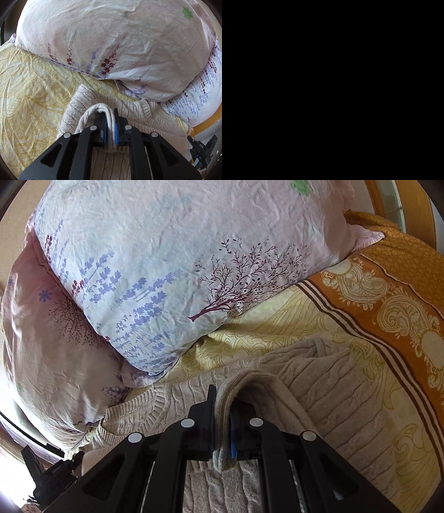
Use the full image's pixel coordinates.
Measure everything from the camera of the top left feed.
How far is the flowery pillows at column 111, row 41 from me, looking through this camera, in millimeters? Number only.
91
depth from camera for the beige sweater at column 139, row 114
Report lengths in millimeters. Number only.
165
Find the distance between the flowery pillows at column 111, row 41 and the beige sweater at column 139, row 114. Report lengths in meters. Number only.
0.145
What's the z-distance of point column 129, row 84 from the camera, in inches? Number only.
6.5
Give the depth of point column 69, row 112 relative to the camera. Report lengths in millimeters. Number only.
95
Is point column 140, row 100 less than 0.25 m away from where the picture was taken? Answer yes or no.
yes
